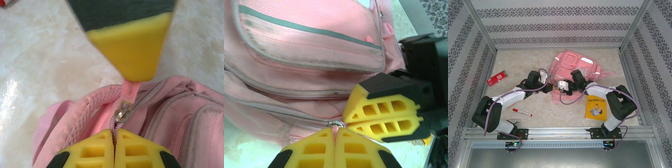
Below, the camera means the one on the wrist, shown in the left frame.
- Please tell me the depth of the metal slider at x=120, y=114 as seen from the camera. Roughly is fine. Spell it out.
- Nine centimetres
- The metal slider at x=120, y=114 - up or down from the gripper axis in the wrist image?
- Up
